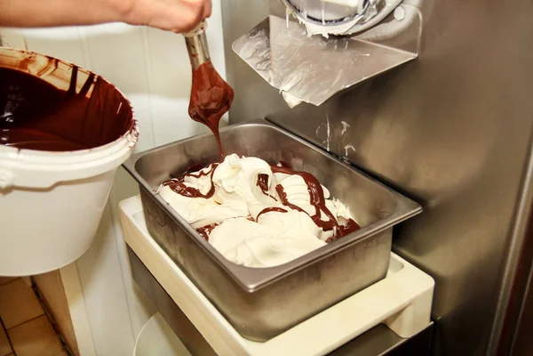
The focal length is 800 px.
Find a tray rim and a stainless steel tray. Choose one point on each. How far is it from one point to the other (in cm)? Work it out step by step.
Tray rim: pixel (300, 262), depth ~ 102.7 cm
Stainless steel tray: pixel (286, 280), depth ~ 104.1 cm
Difference in the image plane ~ 3.0 cm
Depth difference = 104.1 - 102.7 = 1.4 cm
Straight-line distance = sqrt(difference in the image plane**2 + depth difference**2) = sqrt(3.0**2 + 1.4**2) = 3.3 cm
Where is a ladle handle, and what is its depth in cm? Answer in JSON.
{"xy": [197, 45], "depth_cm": 122.9}
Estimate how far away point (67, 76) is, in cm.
120.8
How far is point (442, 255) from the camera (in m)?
1.134
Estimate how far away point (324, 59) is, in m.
1.186
